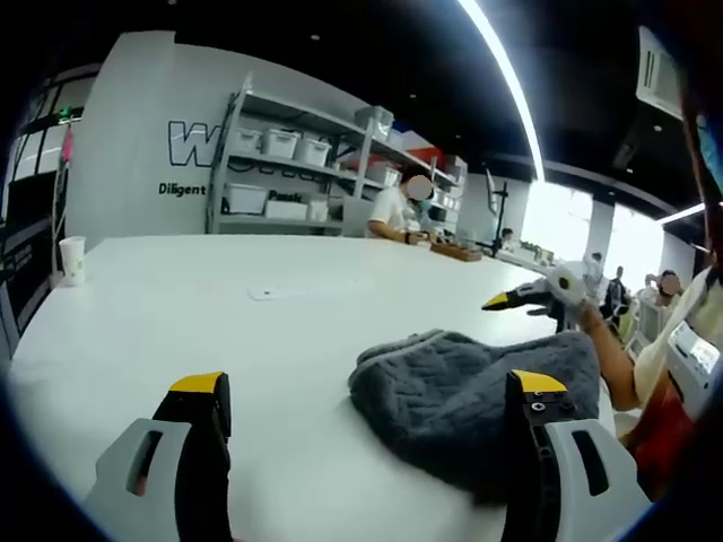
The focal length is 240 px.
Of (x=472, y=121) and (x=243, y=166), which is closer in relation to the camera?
(x=243, y=166)

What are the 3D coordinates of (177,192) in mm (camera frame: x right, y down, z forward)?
(-1843, -774, 1717)

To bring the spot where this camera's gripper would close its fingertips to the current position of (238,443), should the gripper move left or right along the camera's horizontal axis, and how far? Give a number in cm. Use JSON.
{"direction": "left", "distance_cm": 9.2}

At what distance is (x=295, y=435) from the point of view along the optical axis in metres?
0.150

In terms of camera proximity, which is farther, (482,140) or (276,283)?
(482,140)

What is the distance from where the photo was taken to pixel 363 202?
1.910 m

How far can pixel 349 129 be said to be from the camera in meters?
2.350

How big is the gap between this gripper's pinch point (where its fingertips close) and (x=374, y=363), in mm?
91

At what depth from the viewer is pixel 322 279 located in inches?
21.32

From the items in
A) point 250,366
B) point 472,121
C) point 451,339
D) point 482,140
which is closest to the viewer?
point 250,366

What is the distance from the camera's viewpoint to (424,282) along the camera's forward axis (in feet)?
2.189

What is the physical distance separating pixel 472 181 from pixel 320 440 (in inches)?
249.32

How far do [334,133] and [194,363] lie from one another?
9.951 feet

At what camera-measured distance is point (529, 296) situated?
33.7cm

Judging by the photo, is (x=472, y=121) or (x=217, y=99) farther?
(x=472, y=121)

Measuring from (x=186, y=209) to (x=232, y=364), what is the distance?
2435mm

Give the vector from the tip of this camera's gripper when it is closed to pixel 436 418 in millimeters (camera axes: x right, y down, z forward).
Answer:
(56, 62, 29)

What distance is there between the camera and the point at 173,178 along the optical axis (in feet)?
5.359

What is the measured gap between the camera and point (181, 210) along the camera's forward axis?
71.10 inches

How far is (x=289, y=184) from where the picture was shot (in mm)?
2632

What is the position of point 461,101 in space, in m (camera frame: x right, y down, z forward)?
(1.484, -2.656, 2.825)

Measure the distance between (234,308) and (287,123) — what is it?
2.697 meters

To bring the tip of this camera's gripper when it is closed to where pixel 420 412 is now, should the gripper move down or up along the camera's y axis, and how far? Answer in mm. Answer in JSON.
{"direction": "down", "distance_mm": 62}

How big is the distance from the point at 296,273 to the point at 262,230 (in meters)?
2.260

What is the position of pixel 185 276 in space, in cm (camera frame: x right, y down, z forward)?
(-36.3, 0.9, 38.3)

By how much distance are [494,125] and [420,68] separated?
1.944m

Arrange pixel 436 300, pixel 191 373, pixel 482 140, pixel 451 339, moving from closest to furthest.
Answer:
pixel 191 373 → pixel 451 339 → pixel 436 300 → pixel 482 140
